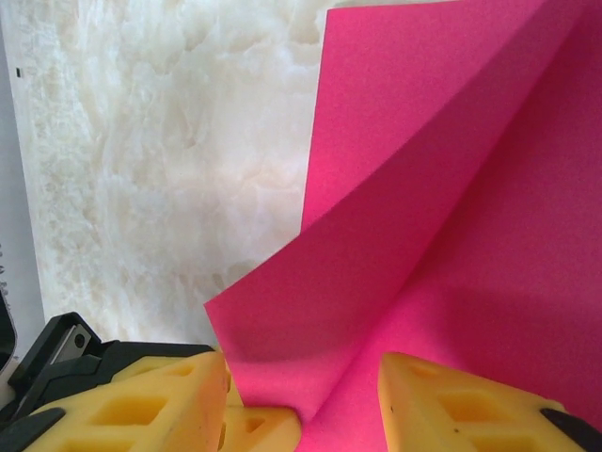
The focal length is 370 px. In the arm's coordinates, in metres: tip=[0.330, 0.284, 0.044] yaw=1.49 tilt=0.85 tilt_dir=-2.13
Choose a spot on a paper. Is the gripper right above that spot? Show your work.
Paper: pixel (504, 286)
Where the gripper would land: (367, 339)
Gap right in the image ≈ 0.036 m
Gap up in the image ≈ 0.022 m
Image right, in the arm's axes = (cos(yaw), sin(yaw)) = (cos(1.49), sin(1.49)) = (0.081, 0.997)
Image up, in the arm's axes = (-sin(yaw), cos(yaw)) = (-0.997, 0.081)
Move = gap right × image right + gap up × image up = 0.036 × (0.081, 0.997) + 0.022 × (-0.997, 0.081) = (-0.019, 0.038) m
Target = tip + move = (0.330, 0.284) + (-0.019, 0.038) = (0.311, 0.322) m
Length of the move = √((-0.019)² + 0.038²) = 0.042 m
Lined up (within 0.02 m)? 0.042 ≥ 0.02, so no
